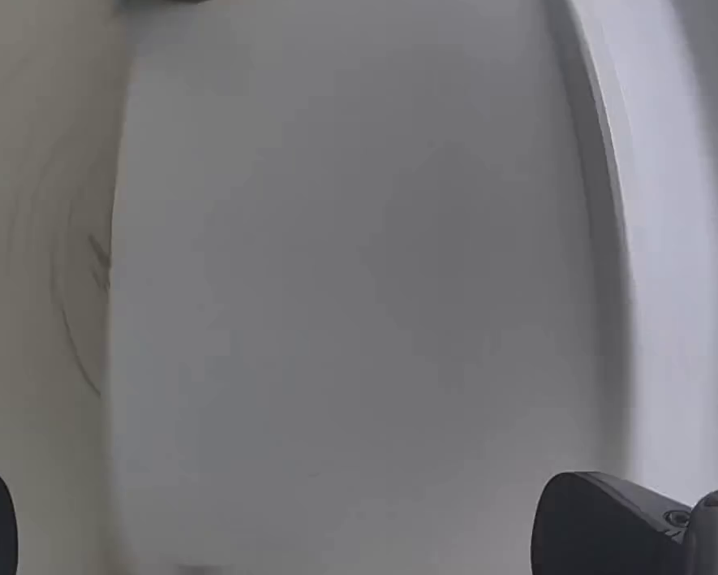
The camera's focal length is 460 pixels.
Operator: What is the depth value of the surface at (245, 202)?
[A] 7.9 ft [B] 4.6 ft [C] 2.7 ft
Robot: [B] 4.6 ft
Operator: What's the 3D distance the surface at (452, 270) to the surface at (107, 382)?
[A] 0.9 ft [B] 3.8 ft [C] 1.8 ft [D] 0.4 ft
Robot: [B] 3.8 ft
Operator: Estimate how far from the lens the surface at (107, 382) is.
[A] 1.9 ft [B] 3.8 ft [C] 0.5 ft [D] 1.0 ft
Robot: [B] 3.8 ft
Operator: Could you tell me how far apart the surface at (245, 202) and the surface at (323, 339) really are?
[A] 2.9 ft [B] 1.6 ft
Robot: [B] 1.6 ft
